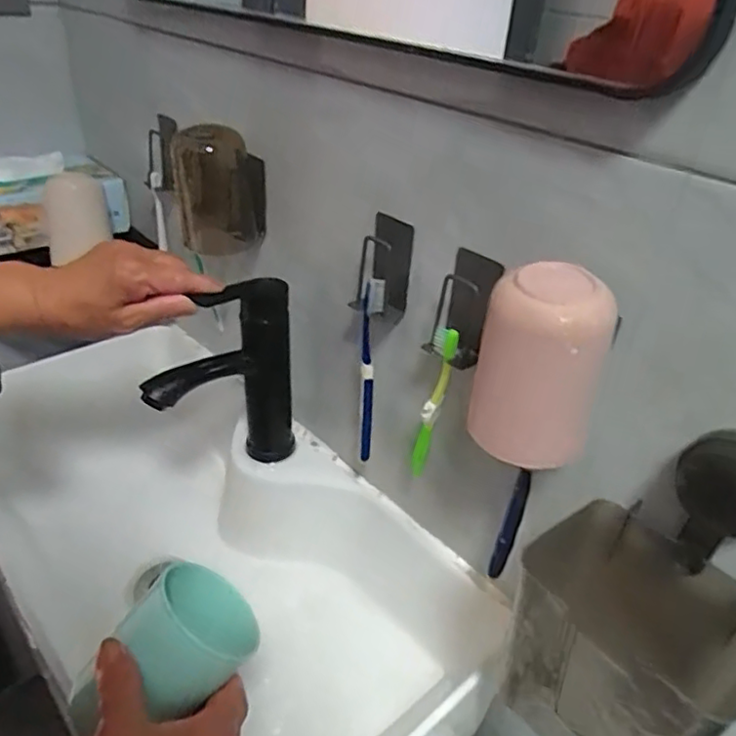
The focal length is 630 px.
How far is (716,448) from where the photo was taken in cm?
32.9

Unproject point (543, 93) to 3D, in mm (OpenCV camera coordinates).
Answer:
(94, -148, 338)

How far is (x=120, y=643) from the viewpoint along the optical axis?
0.351 m

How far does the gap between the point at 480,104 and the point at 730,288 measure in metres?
0.180

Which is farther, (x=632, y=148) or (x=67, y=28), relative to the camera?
(x=67, y=28)

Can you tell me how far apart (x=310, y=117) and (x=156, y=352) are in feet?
1.420

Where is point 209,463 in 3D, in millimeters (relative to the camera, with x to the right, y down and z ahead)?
(-198, 119, 784)

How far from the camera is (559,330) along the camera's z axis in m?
0.314

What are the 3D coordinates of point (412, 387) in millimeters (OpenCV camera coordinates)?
(36, 15, 505)

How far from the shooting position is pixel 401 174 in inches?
17.73

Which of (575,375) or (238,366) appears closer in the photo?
(575,375)

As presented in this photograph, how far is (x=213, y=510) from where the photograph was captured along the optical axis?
0.735 meters

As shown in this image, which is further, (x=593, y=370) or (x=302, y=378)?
(x=302, y=378)

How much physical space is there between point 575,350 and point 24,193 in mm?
683

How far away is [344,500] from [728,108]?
0.445 metres

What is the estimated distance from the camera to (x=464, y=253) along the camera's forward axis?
42.8 centimetres

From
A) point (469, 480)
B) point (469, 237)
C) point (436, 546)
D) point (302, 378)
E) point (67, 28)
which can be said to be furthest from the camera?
point (67, 28)

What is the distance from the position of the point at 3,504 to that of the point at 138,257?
15.15 inches

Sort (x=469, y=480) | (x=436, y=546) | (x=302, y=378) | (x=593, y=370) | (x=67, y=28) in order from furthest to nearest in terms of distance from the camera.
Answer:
(x=67, y=28) → (x=302, y=378) → (x=436, y=546) → (x=469, y=480) → (x=593, y=370)

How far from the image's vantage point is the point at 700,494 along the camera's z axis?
1.121 ft

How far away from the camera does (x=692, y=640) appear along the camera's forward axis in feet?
1.290

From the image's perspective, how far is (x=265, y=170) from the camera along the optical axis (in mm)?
564

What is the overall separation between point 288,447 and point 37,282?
0.283 metres
